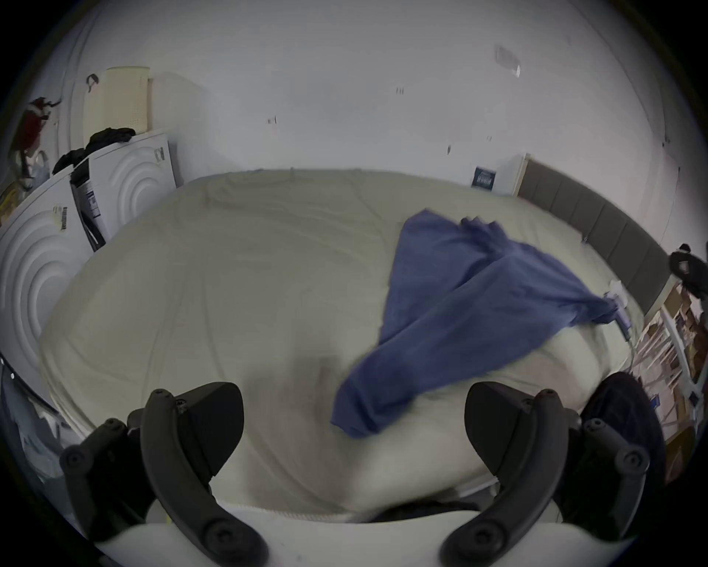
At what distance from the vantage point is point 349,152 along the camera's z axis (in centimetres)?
99.1

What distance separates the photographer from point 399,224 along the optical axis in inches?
17.39

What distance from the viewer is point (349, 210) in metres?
0.465

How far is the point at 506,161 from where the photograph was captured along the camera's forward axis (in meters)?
1.007

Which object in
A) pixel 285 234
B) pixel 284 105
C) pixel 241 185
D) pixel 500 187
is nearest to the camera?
pixel 285 234

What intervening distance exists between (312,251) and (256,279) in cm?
10.1

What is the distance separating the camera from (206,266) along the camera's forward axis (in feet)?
0.940

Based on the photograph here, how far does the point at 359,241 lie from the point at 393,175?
0.622m

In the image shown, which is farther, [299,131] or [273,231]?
[299,131]

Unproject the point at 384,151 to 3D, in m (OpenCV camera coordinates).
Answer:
(0.164, -0.731, 0.997)

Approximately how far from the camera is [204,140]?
812 millimetres

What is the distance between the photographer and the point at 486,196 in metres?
0.852

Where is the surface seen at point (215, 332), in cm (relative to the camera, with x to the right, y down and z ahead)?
(-16.9, 5.8, 21.6)

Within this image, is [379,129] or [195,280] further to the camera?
[379,129]

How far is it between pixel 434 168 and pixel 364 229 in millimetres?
997

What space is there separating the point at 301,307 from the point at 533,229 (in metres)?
0.914

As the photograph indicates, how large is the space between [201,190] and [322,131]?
69.5 cm

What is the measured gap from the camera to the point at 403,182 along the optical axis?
756 mm

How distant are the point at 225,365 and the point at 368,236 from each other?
314 millimetres

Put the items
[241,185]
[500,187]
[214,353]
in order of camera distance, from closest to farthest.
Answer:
1. [214,353]
2. [241,185]
3. [500,187]

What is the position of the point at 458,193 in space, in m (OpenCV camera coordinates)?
(0.442, -0.385, 0.766)

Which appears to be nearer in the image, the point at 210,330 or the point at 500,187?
the point at 210,330

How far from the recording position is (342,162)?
1026 millimetres
